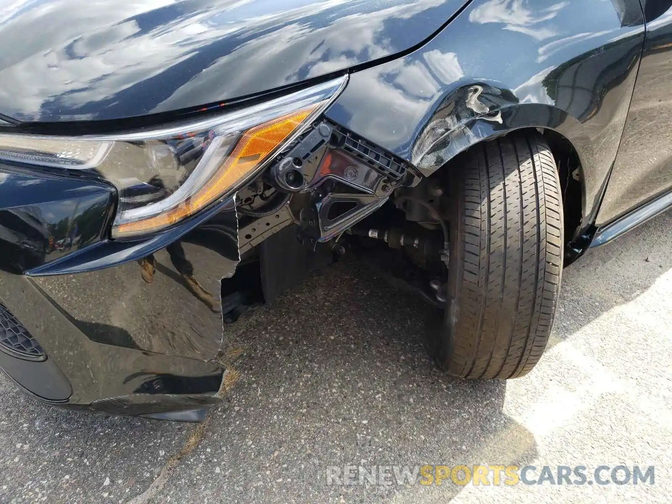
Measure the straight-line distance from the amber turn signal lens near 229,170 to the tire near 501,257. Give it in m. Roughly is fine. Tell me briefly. Just about 0.6 metres.
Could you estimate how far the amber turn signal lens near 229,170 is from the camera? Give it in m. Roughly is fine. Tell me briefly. It's 1.4 metres away.
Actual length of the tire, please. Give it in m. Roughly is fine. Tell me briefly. That's around 0.5 metres.
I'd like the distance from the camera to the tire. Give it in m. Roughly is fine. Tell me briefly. It's about 1.6 metres away.
